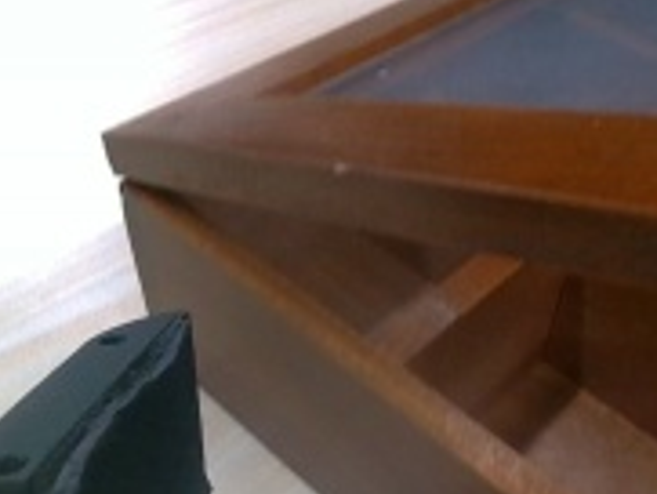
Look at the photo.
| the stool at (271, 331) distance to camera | stool not visible |
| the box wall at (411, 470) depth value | 0.13 m |
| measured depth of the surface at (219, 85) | 0.18 m |
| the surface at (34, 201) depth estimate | 0.24 m |
